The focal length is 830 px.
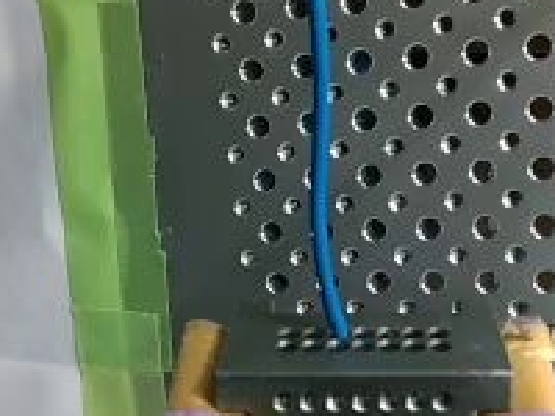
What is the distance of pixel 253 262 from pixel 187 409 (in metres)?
0.21

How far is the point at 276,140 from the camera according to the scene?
0.995ft

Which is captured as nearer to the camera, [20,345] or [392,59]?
[392,59]

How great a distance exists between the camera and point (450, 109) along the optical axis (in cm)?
28.0

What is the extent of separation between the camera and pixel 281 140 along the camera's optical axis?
303 millimetres

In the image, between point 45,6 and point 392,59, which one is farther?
point 45,6

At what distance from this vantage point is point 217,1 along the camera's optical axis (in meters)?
0.30

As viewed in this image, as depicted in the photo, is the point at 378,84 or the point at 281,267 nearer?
the point at 378,84

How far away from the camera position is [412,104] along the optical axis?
284 mm

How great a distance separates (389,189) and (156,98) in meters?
0.09

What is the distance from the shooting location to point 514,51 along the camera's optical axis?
0.27m

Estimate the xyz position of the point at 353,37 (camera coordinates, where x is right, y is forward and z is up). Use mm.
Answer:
(26, 285, 58)

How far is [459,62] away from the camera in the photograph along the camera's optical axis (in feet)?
0.90

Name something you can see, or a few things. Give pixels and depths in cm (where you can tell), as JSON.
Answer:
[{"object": "connector", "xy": [362, 367], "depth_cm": 11.1}, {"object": "cable", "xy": [320, 84]}]

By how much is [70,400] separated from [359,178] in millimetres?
164

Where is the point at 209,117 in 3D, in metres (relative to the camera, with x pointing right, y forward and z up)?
(-0.025, 0.310, 0.033)

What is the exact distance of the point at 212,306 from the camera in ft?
1.08

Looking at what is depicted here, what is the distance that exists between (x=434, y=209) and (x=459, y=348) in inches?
7.12
